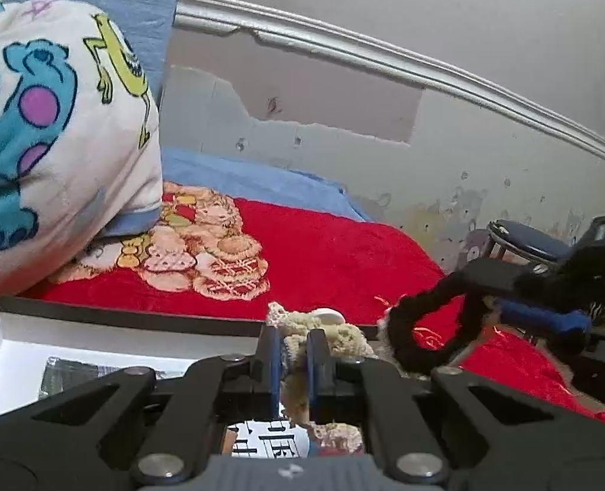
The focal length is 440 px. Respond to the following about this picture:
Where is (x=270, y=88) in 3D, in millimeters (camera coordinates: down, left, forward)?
(-402, 81, 1077)

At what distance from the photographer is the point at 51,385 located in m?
0.252

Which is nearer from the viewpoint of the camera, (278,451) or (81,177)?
(278,451)

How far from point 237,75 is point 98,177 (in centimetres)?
77.3

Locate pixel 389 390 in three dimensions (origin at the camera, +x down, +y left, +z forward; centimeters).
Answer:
(3.0, -1.8, 8.7)

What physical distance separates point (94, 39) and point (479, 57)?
1228 mm

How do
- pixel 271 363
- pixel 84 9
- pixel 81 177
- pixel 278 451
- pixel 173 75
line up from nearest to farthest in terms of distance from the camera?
pixel 271 363
pixel 278 451
pixel 81 177
pixel 84 9
pixel 173 75

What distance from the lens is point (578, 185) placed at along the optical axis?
1632 millimetres

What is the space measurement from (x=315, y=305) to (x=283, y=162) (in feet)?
2.551

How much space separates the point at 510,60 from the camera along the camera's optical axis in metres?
1.270

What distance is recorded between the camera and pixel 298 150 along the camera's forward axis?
3.851 ft

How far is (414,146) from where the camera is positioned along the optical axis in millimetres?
1285

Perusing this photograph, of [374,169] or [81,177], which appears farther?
[374,169]

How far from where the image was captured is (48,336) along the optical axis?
0.281 metres

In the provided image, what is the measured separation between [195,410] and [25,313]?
10.55 inches

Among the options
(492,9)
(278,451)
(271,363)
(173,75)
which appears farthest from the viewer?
(492,9)

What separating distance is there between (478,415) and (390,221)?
1.320 m

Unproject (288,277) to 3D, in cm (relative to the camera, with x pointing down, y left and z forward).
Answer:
(3.6, 1.6, 48.8)

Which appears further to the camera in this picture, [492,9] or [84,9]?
[492,9]

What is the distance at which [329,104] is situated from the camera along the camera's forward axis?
3.754ft

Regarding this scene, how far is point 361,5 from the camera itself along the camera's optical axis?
1054 mm

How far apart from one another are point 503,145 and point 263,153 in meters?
0.850

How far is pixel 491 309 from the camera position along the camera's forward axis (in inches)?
7.49
